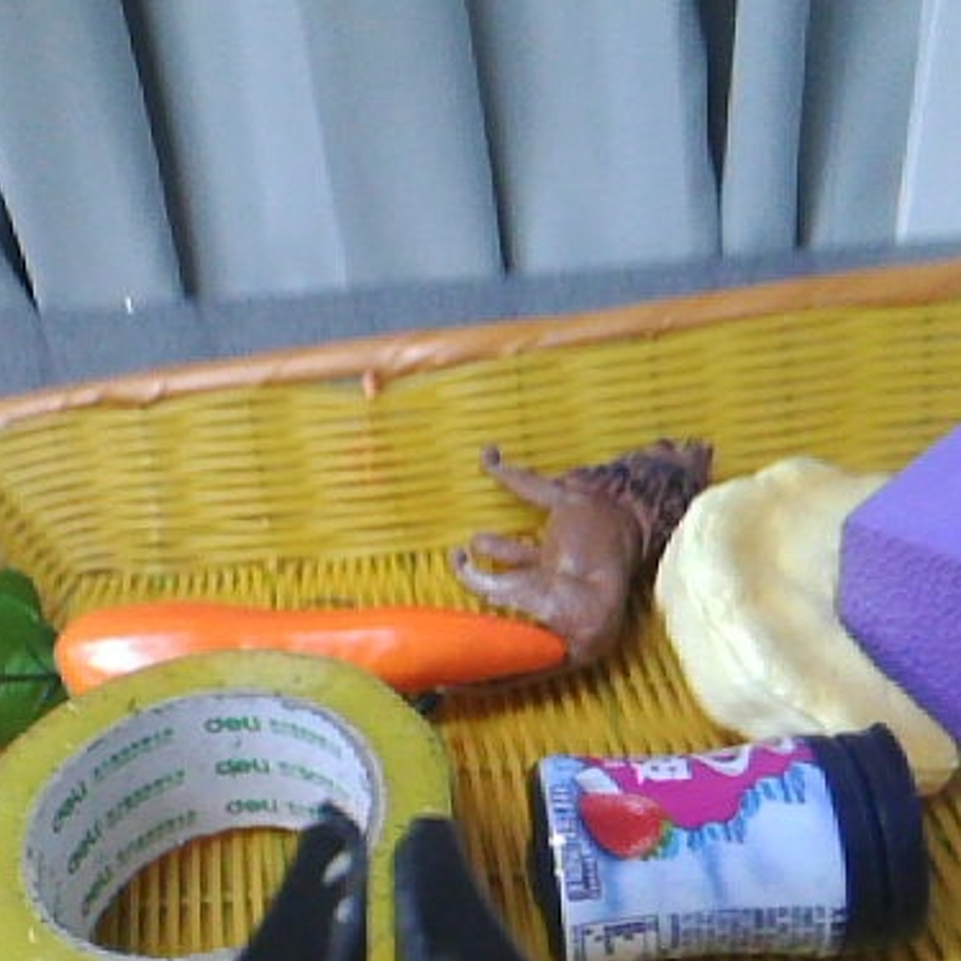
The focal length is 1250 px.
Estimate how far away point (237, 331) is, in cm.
59.8
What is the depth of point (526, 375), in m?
0.412
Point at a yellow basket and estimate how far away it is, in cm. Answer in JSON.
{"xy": [293, 477], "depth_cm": 42.5}
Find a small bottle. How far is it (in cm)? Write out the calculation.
Position in the image: (772, 844)
Endpoints: (533, 870), (920, 834)
Size in the image = sqrt((920 - 533)**2 + (870 - 834)**2) = 389 px
True size ~ 8.0 cm
Distance from the camera = focal length * true size / size in the image = 1250 * 8.0 / 389 = 25.7 cm
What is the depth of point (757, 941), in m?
0.267
